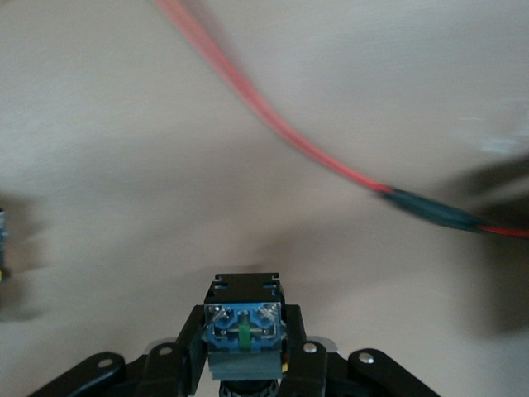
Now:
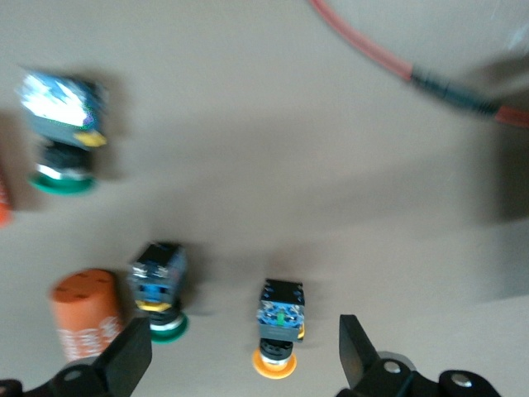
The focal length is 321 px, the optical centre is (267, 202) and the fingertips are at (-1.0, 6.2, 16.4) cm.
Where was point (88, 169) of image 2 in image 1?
out of view
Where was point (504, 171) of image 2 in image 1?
[497, 282]
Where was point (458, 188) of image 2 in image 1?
[449, 301]
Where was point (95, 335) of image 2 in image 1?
out of view
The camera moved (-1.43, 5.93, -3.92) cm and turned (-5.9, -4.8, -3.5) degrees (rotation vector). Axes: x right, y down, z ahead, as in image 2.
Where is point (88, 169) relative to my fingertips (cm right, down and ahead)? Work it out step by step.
Same point in image 1: out of view, so can't triangulate
Estimated depth ≈ 23.3 cm
Right of the camera = (x - centre x) × depth / focal length = (88 - 267) × 23.3 / 321 = -13.0 cm
Down from the camera = (y - centre y) × depth / focal length = (169 - 202) × 23.3 / 321 = -2.4 cm
Offset = (right, down, depth) - fingertips = (-13.0, -2.4, 23.3) - (-1.0, 6.2, 16.4) = (-12.0, -8.6, 6.9) cm
Between the fingers? no
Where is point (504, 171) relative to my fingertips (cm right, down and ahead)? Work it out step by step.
Same point in image 1: (497, 282)
Lens distortion: small
Corrected for the turn = (497, 282) rotated by (5.9, 4.8, 3.5) degrees = (530, 267)
Parallax in y = 267 - 171 = 96 px
Pixels from centre = 267 - 202 = 65 px
Depth = (focal length × move down - pixels from centre × move ahead) / parallax = (321 × 5.93 - 65 × (-3.92)) / 96 = (1903.53 - (-254.8)) / 96 = 2158.33 / 96 = 22.5 cm
Right of the camera ≈ 16.8 cm
Down from the camera ≈ -2.2 cm
Offset = (right, down, depth) - fingertips = (16.8, -2.2, 22.5) - (-1.0, 6.2, 16.4) = (17.8, -8.4, 6.1) cm
Between the fingers? no
